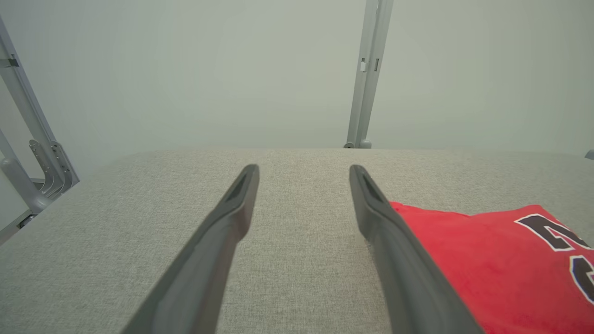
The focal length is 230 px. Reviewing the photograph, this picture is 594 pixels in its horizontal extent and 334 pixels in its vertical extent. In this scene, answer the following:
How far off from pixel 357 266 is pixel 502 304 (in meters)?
0.109

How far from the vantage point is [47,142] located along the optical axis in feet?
2.313

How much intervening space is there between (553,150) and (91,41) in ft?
5.213

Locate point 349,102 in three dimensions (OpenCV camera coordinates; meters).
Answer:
(0.161, -0.174, 0.704)

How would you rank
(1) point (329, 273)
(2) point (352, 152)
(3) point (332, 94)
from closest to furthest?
(1) point (329, 273), (2) point (352, 152), (3) point (332, 94)

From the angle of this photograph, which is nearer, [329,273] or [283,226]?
[329,273]

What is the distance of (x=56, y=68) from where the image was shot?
2.013 feet

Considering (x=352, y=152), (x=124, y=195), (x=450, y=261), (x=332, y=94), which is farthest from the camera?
(x=332, y=94)

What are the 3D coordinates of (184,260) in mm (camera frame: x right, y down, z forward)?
(-31, 28, 62)

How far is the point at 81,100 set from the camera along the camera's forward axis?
2.175ft

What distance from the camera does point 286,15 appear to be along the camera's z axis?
1.915 feet

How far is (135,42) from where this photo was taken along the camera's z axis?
598mm

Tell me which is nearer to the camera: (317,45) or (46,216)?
(46,216)

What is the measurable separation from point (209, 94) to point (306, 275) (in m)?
0.615

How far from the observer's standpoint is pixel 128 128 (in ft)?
2.337

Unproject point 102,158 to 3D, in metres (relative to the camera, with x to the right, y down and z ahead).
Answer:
(-0.672, 0.001, 0.759)

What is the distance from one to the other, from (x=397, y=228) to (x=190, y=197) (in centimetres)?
28.9

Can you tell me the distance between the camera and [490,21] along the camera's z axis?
613mm

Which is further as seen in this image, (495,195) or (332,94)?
(332,94)

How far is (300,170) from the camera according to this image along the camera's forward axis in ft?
1.182

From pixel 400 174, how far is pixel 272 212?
21.3 centimetres

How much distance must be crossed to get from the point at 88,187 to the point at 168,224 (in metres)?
0.187

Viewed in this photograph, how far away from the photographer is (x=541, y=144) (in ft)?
2.674
